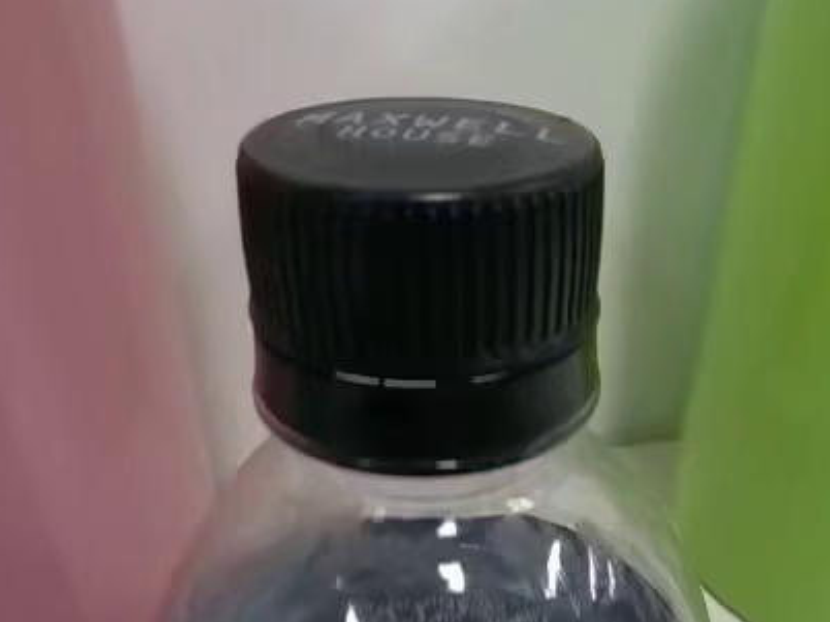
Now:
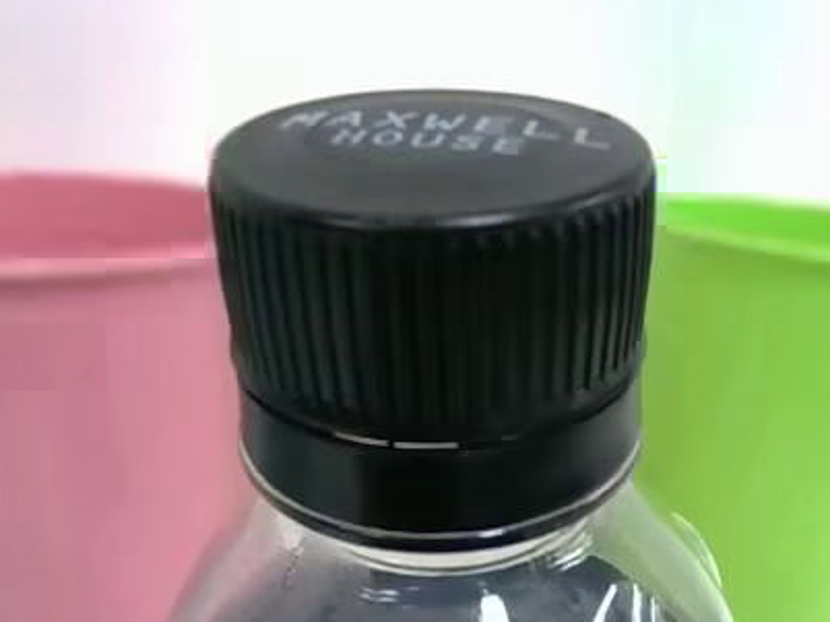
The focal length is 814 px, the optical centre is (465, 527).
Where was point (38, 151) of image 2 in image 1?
out of view
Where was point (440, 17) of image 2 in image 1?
out of view
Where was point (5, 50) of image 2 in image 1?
out of view
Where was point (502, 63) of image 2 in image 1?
out of view
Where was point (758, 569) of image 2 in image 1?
out of view
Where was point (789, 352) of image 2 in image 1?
out of view
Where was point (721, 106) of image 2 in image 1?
out of view
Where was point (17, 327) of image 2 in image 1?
out of view
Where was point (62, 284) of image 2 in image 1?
out of view
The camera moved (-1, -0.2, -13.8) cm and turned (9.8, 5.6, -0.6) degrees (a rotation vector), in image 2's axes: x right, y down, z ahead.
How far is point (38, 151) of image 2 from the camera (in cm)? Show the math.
Match in image 1: out of view, so can't triangulate
Depth ≈ 31.9 cm
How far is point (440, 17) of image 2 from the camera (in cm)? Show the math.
Match in image 1: out of view, so can't triangulate
Depth ≈ 33.8 cm
